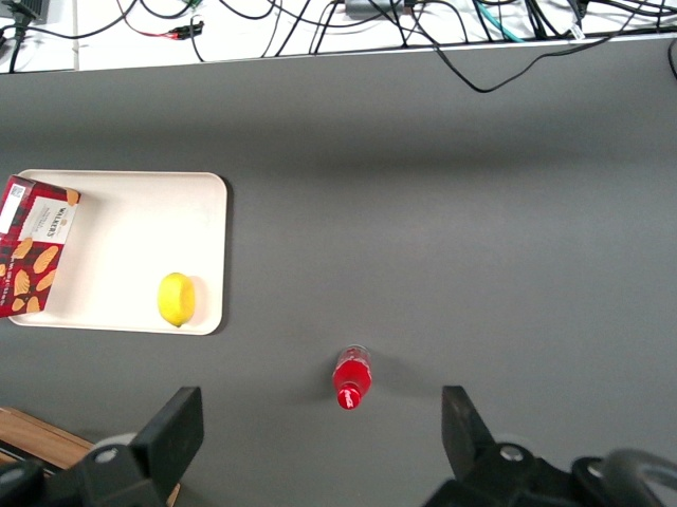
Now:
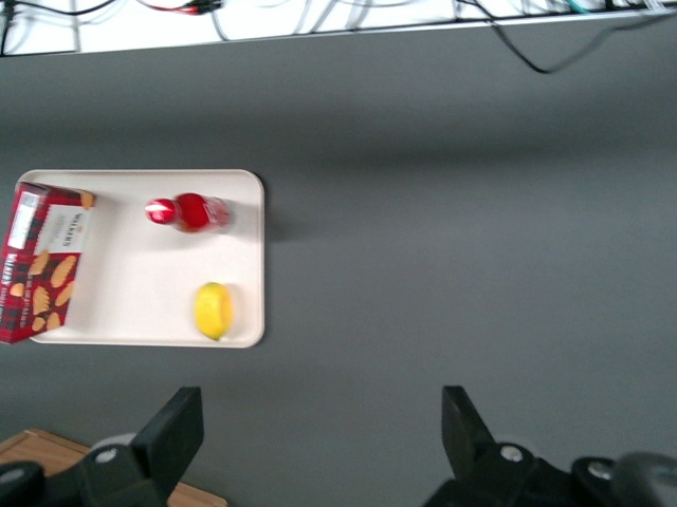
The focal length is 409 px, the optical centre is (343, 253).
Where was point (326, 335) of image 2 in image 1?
[279, 326]
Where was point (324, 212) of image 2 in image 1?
[281, 213]
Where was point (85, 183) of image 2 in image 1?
[72, 182]
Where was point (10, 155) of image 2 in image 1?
[9, 157]
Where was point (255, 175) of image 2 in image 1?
[221, 178]
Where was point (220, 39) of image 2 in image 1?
[198, 60]
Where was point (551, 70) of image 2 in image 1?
[489, 89]
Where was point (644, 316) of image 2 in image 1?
[580, 317]
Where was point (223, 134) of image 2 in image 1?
[195, 142]
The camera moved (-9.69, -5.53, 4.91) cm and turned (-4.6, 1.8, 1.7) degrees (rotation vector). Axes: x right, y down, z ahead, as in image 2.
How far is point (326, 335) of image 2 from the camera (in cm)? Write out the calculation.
In image 1: (279, 326)
Lens distortion: small
With the camera's turn undone = (279, 326) rotated by (4.6, -1.8, -1.7) degrees = (268, 295)
Shift in x = 268 - 326 = -58 px
Pixels from centre = 268 - 343 = -75 px
Depth = (focal length * move right - pixels from centre * move ahead) / shift = (409 * (-9.69) - (-75) * 4.91) / (-58) = (-3963.21 - (-368.25)) / (-58) = -3594.96 / (-58) = 62.0 cm
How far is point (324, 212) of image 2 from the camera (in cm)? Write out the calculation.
In image 1: (281, 213)
Lens distortion: small
With the camera's turn undone = (281, 213) rotated by (4.6, -1.8, -1.7) degrees = (265, 181)
Shift in x = 265 - 324 = -59 px
Pixels from centre = 265 - 343 = -78 px
Depth = (focal length * move right - pixels from centre * move ahead) / shift = (409 * (-9.69) - (-78) * 4.91) / (-59) = (-3963.21 - (-382.98)) / (-59) = -3580.23 / (-59) = 60.7 cm
